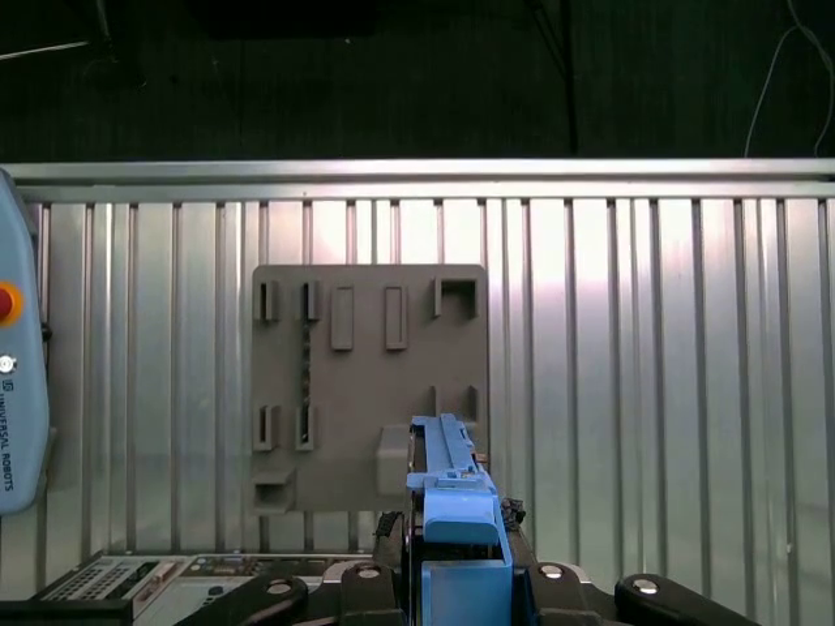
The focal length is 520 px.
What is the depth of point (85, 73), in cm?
128.1
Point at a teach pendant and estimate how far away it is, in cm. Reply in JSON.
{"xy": [20, 390], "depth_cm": 41.7}
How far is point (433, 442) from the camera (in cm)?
18.8
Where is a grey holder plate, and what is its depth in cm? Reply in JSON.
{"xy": [365, 380], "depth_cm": 45.1}
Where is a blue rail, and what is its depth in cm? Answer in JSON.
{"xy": [449, 489], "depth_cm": 13.4}
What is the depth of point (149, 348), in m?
0.460
